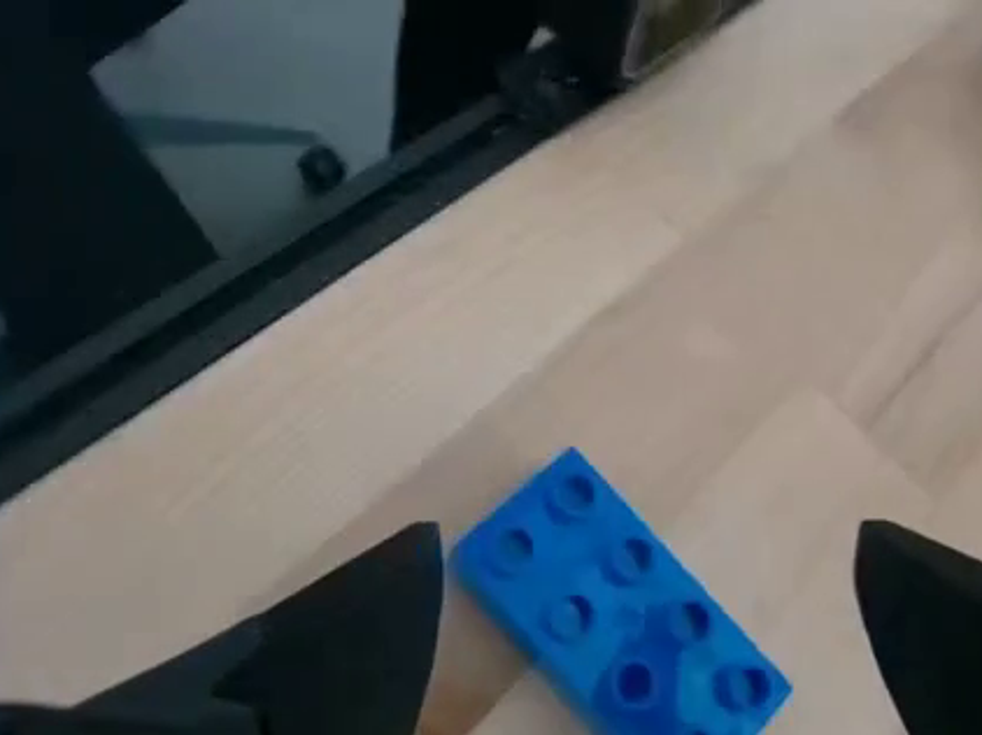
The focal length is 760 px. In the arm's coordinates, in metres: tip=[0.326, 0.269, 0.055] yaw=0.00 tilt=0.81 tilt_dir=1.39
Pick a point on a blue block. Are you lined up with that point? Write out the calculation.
Blue block: pixel (620, 629)
Where the gripper would land, going straight down: (596, 598)
Error right in the picture ≈ 0.004 m
Error up in the picture ≈ -0.005 m
Picture right, in the arm's axes = (cos(yaw), sin(yaw)) = (cos(0.00), sin(0.00)) = (1.000, 0.000)
Picture up, in the arm's axes = (-sin(yaw), cos(yaw)) = (0.000, 1.000)
Move = error right × picture right + error up × picture up = 0.004 × (1.000, 0.000) + (-0.005) × (0.000, 1.000) = (0.004, -0.005) m
Target = tip + move = (0.326, 0.269) + (0.004, -0.005) = (0.330, 0.264) m
Length of the move = √(0.004² + (-0.005)²) = 0.006 m
Lined up (within 0.02 m)? 0.006 < 0.02, so yes
